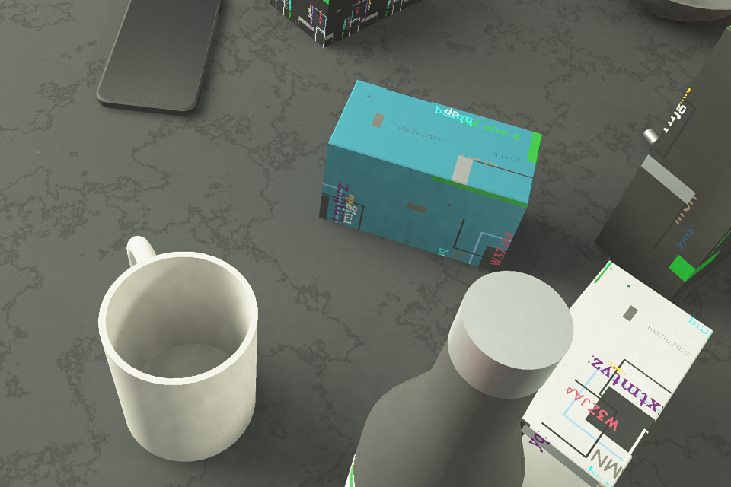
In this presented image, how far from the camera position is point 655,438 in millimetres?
439

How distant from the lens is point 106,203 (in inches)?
19.27

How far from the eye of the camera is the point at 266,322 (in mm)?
452

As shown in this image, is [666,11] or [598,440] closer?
[598,440]

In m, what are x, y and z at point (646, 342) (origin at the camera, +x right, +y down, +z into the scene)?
(0.145, 0.051, 0.387)

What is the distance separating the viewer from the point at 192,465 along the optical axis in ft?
1.296

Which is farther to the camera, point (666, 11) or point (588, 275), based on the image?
point (666, 11)

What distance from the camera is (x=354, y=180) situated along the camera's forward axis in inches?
18.36

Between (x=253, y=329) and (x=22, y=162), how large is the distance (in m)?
0.253

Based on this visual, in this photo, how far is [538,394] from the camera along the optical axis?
361mm

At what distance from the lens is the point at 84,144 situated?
0.517m

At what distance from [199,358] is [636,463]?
25.5 cm

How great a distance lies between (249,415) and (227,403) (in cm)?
4.6

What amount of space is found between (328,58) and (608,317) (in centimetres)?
32.2

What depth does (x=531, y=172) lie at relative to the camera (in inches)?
17.88

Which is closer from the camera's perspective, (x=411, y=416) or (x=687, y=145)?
(x=411, y=416)

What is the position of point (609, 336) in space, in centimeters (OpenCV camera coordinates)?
(12.5, 4.8, 38.6)

